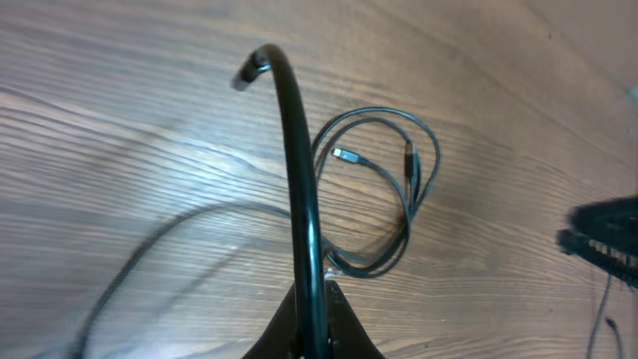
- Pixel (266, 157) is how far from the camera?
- 0.298 m
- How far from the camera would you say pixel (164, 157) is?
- 0.256 m
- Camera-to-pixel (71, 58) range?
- 0.228 m
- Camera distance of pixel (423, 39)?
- 0.410 m
